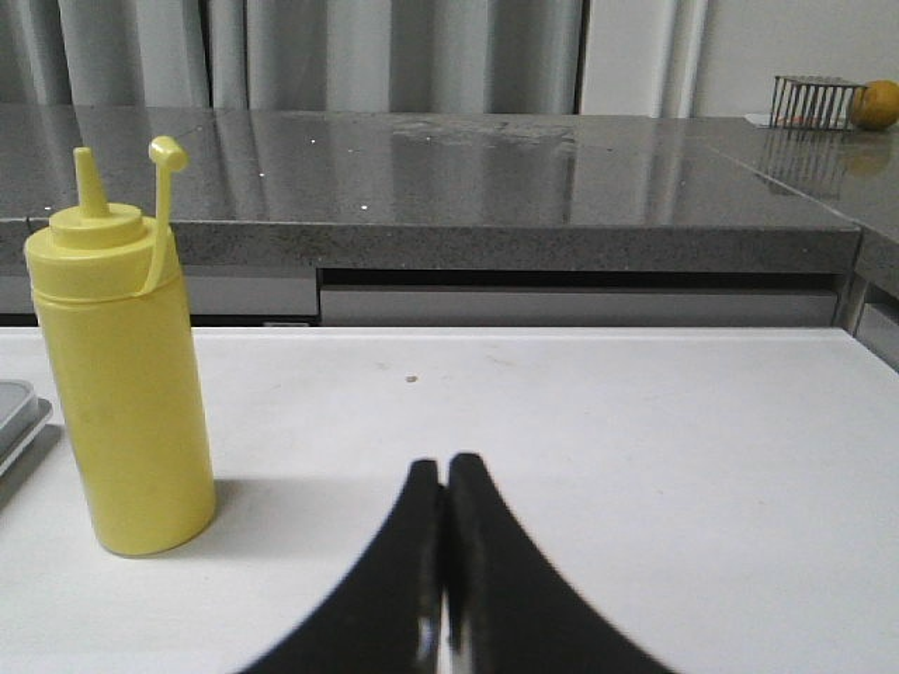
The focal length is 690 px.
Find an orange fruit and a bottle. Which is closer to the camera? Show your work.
Orange fruit: pixel (875, 106), depth ≈ 99.8 cm
Bottle: pixel (104, 267), depth ≈ 29.2 cm
Comparison: 29.2 < 99.8
Answer: bottle
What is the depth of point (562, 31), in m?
1.098
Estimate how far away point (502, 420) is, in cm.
47.5
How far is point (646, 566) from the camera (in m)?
0.355
